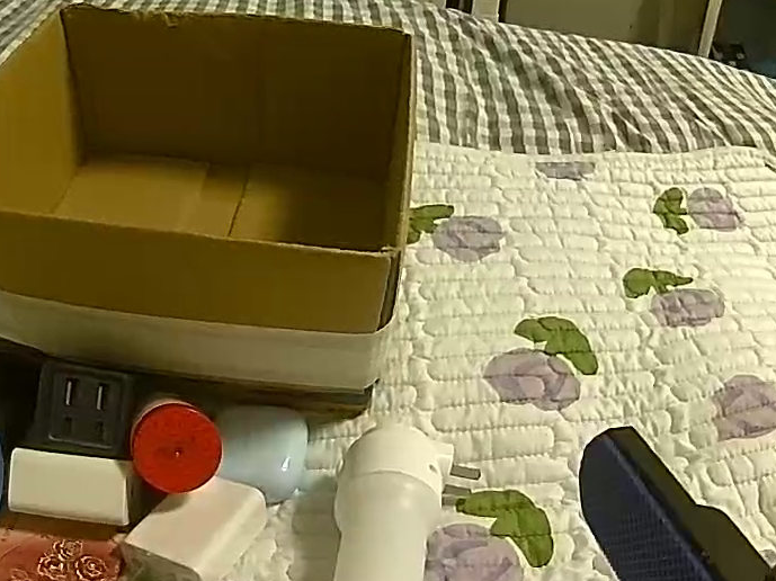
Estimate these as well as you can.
Query: Where in the image do you see a white plug block, and how far from the camera (in centimeters)? Don't guess: give can't see it if it isn't shown.
Result: column 197, row 535, 25.5cm
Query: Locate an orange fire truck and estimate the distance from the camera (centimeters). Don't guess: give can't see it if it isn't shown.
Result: can't see it
Query: At which pixel can you see a quilt, and how far away, in centimeters? Don't guess: give can't see it if it isn't shown.
Result: column 634, row 369, 33.2cm
Query: Find a white case. Give the pixel, then the depth in centimeters. Don't guess: give can't see it if it isn't shown.
Result: column 68, row 484, 26.0cm
